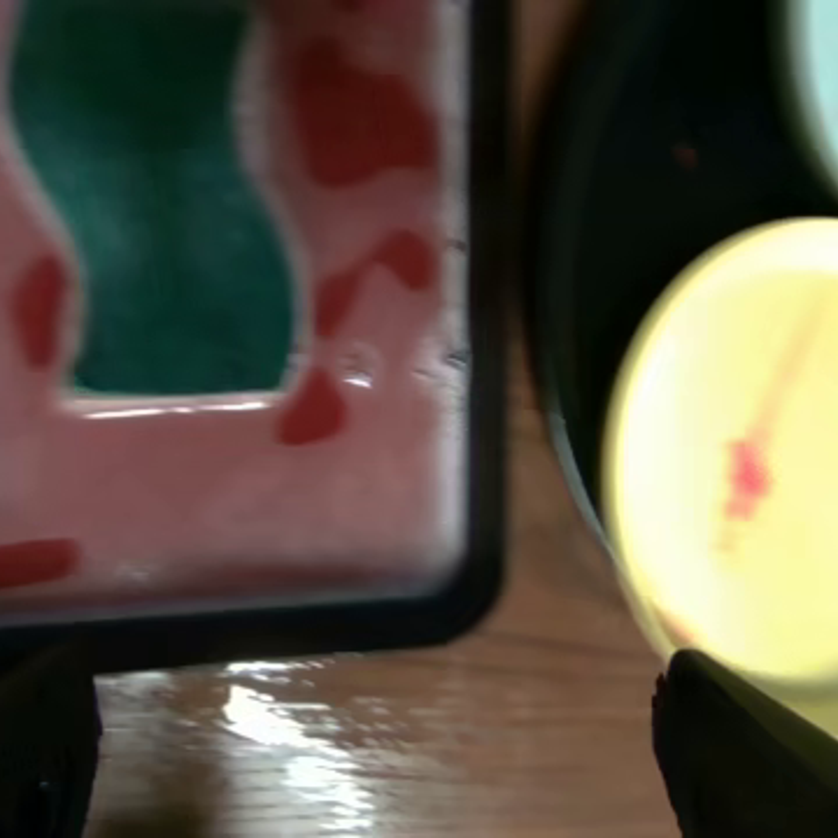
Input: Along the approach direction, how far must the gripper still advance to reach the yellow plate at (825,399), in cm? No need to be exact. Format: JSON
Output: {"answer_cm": 20}
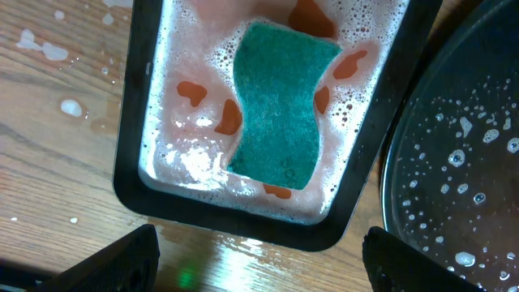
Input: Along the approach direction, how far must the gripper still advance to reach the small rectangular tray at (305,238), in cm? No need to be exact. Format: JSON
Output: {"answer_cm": 10}
